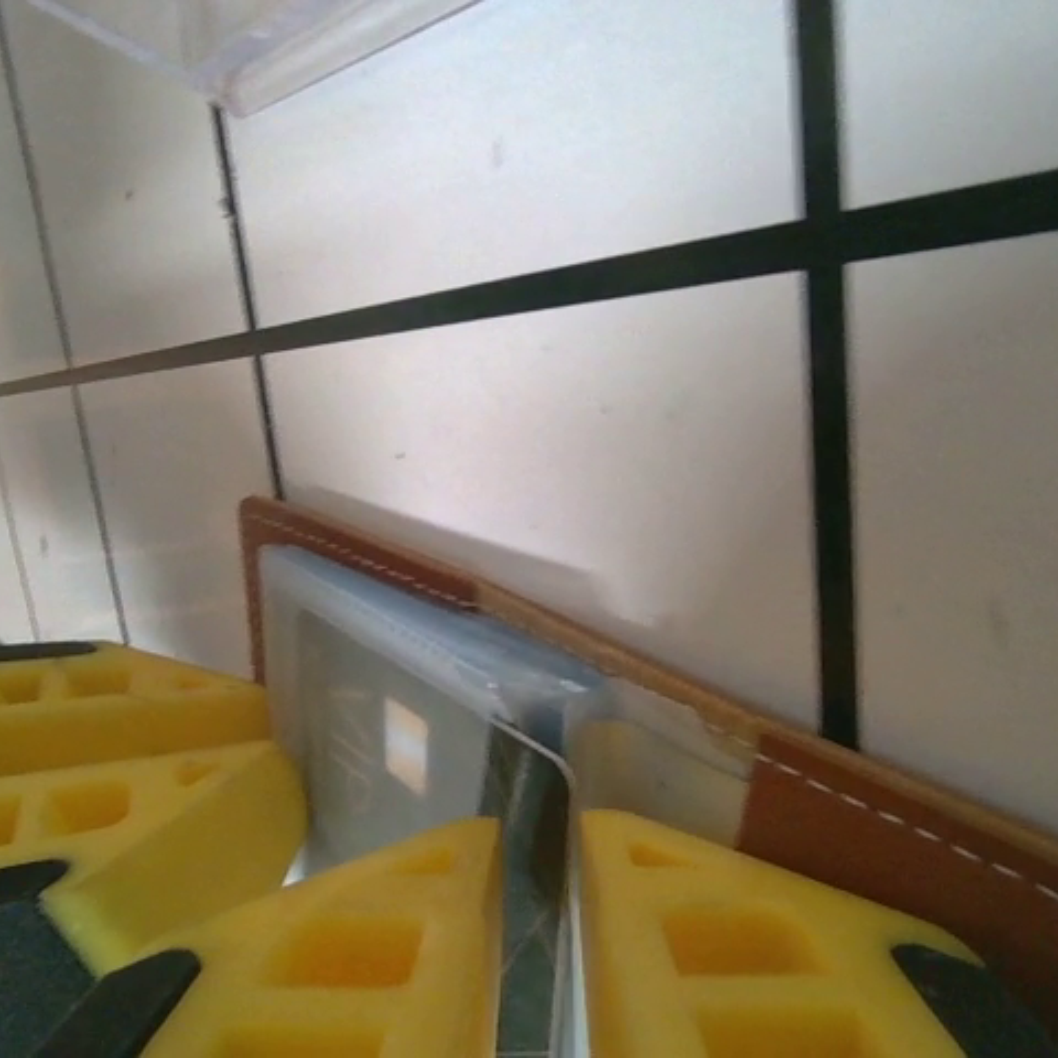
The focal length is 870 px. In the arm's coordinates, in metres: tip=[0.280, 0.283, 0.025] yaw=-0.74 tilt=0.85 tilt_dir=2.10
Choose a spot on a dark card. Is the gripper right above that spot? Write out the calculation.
Dark card: pixel (532, 827)
Where the gripper would land: (548, 854)
Gap right in the picture ≈ -0.002 m
Gap up in the picture ≈ 0.002 m
Picture right, in the arm's axes = (cos(yaw), sin(yaw)) = (cos(-0.74), sin(-0.74)) = (0.738, -0.674)
Picture up, in the arm's axes = (-sin(yaw), cos(yaw)) = (0.674, 0.738)
Move = gap right · picture right + gap up · picture up = -0.002 · (0.738, -0.674) + 0.002 · (0.674, 0.738) = (0.000, 0.003) m
Goal = tip + move = (0.280, 0.283) + (0.000, 0.003) = (0.280, 0.286) m
Distance to move = √(0.000² + 0.003²) = 0.003 m
Lined up (within 0.02 m)? 0.003 < 0.02, so yes
